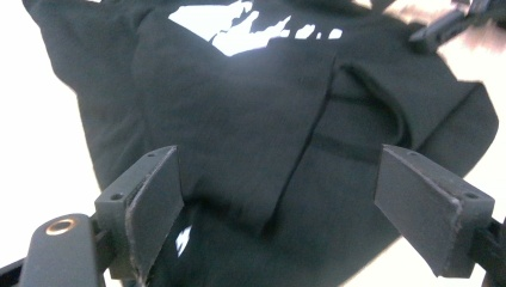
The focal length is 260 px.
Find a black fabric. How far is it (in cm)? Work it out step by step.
Position in the image: (279, 115)
Endpoints: (87, 142), (489, 142)
Size in pixels = 489 - 87 = 402 px
True size: about 25.4 cm
Distance = focal length * true size / size in pixels = 260 * 25.4 / 402 = 16.4 cm
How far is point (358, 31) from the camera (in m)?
0.251
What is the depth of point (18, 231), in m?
0.123
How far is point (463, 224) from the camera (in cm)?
5.7
